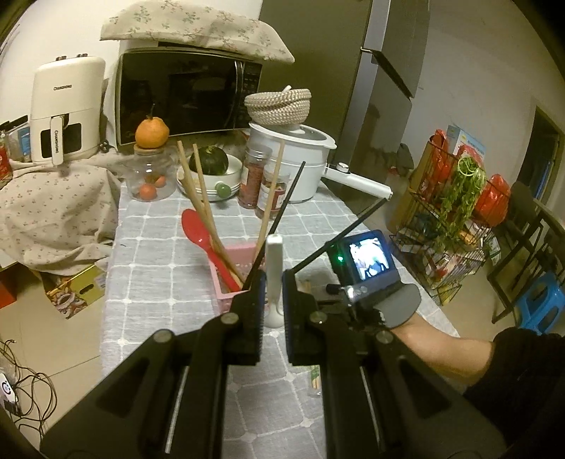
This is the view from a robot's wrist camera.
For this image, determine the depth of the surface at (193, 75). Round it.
~18 inches

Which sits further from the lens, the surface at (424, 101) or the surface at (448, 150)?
the surface at (424, 101)

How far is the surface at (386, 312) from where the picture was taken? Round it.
~7 inches

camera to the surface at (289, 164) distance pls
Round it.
~19 inches

